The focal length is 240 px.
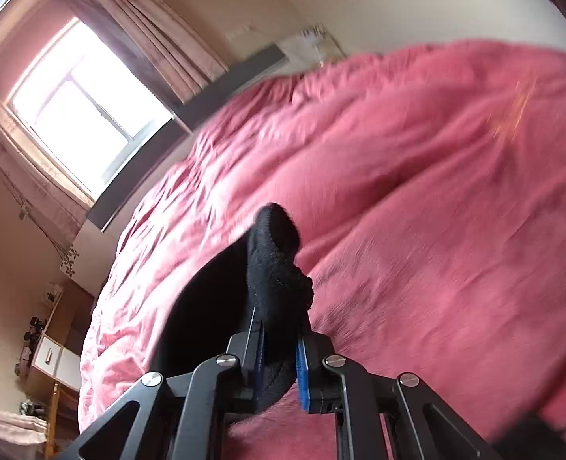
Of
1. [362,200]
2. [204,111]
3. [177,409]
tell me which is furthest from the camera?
[204,111]

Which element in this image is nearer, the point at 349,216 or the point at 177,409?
the point at 177,409

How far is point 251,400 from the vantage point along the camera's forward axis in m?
0.063

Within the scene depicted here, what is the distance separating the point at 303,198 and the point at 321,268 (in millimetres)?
105

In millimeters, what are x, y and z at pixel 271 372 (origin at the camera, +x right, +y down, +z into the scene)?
(-5, 65, 98)

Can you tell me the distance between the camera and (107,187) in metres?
1.344

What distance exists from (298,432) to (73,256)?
6.606 ft

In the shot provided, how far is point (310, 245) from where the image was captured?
273 mm

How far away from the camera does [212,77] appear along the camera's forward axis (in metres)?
1.430

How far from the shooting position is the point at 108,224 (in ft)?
4.609

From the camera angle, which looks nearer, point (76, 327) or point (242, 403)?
point (242, 403)

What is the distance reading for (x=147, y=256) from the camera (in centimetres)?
65.5

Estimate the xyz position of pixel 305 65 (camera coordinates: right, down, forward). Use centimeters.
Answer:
(18.2, -131.7, 160.5)

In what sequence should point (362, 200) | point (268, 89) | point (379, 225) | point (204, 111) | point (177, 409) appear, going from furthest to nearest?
point (204, 111), point (268, 89), point (362, 200), point (379, 225), point (177, 409)

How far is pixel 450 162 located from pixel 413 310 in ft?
0.542

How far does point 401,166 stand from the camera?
0.828 feet

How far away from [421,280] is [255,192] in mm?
320

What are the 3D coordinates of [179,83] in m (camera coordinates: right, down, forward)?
(-0.702, -1.028, 1.349)

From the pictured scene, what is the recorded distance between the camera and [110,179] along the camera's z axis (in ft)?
4.478

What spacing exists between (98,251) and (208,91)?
1.411m

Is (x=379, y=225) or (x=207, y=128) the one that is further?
(x=207, y=128)

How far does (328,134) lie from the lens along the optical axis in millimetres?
440

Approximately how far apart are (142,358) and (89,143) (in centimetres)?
185.3
